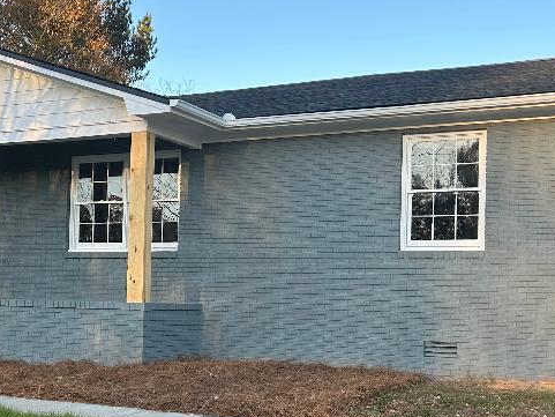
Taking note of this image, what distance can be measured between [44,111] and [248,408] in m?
5.64

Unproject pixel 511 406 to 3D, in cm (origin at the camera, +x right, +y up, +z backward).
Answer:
(230, -197, -897)

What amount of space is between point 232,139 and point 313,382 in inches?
156

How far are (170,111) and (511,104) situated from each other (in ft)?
13.0

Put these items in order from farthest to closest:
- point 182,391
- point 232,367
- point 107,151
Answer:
point 107,151 > point 232,367 > point 182,391

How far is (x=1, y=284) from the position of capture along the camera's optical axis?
1338 cm

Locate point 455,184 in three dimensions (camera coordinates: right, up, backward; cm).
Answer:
(217, 28, -1138)

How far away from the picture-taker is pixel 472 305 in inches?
433

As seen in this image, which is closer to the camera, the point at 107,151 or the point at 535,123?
the point at 535,123

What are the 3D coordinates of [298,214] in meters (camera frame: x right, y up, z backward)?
(0.26, -0.08, -11.90)

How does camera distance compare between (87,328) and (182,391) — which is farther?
(87,328)

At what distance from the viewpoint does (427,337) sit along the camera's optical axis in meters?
11.1

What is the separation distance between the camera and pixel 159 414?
804 centimetres

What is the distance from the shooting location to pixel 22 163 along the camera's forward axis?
13.5 m

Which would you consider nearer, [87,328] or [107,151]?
[87,328]

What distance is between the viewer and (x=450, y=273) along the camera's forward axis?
11.1 m

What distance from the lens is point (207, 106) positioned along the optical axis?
13359 millimetres

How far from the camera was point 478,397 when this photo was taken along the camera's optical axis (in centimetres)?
935

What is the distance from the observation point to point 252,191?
12.2 metres

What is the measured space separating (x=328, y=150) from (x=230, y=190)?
1477 mm

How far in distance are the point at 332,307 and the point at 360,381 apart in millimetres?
1883

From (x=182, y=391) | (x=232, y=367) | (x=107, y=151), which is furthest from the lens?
(x=107, y=151)

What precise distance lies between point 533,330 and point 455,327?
879 mm
